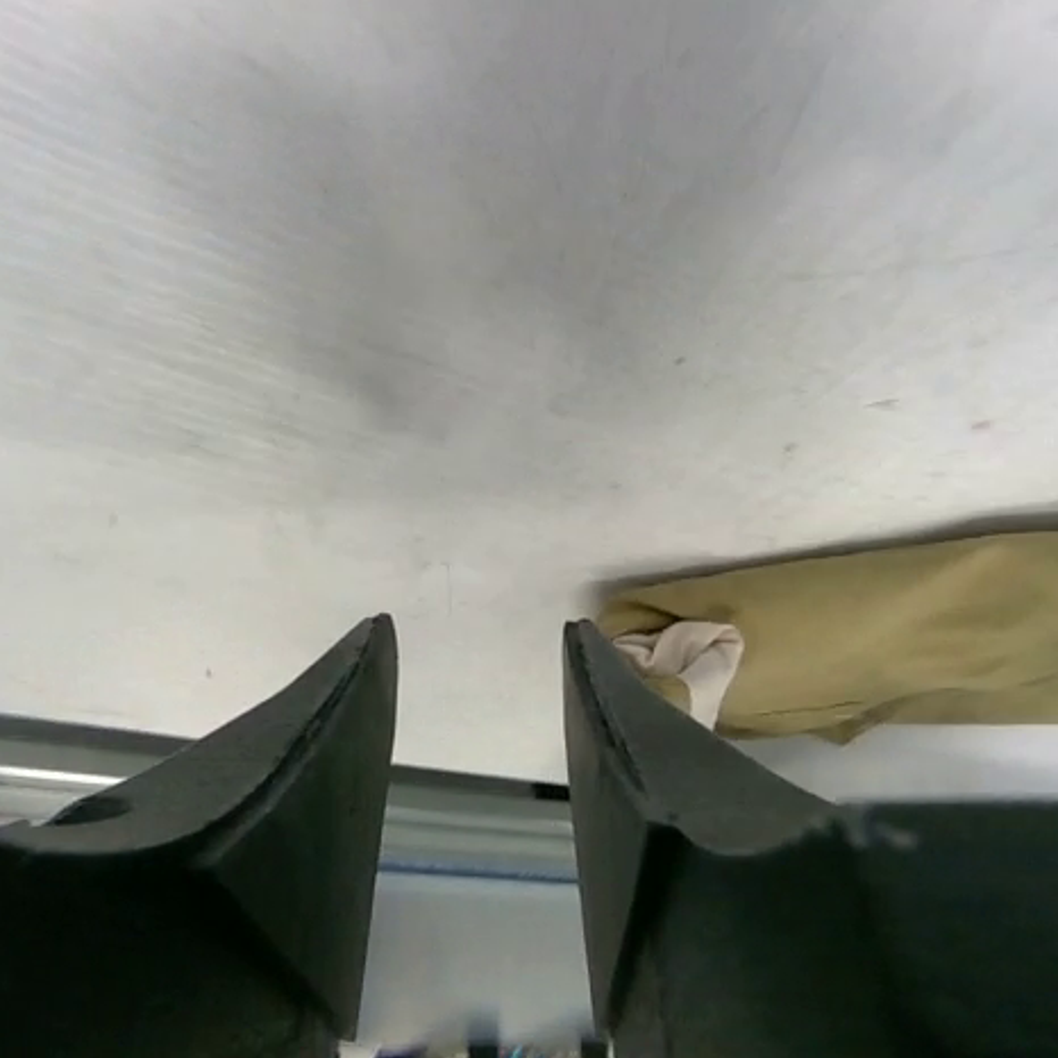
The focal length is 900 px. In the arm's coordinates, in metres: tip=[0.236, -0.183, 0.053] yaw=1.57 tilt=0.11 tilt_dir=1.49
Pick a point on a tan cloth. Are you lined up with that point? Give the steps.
Tan cloth: pixel (1050, 627)
Where the gripper would land: (467, 443)
Error right in the picture ≈ 0.149 m
Error up in the picture ≈ -0.070 m
Picture right, in the arm's axes = (cos(yaw), sin(yaw)) = (cos(1.57), sin(1.57)) = (0.001, 1.000)
Picture up, in the arm's axes = (-sin(yaw), cos(yaw)) = (-1.000, 0.001)
Move = error right × picture right + error up × picture up = 0.149 × (0.001, 1.000) + (-0.070) × (-1.000, 0.001) = (0.070, 0.149) m
Goal = tip + move = (0.236, -0.183) + (0.070, 0.149) = (0.306, -0.034) m
Length of the move = √(0.070² + 0.149²) = 0.165 m
Lined up (within 0.02 m)? 0.165 ≥ 0.02, so no
